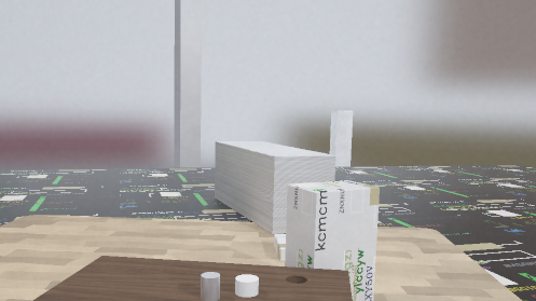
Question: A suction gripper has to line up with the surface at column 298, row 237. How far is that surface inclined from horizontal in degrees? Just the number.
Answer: 90

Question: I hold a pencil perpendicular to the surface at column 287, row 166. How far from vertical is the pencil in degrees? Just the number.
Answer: 90

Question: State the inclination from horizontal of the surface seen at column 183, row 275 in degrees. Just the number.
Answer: 0

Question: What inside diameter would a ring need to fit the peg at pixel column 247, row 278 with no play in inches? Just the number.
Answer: 0.5

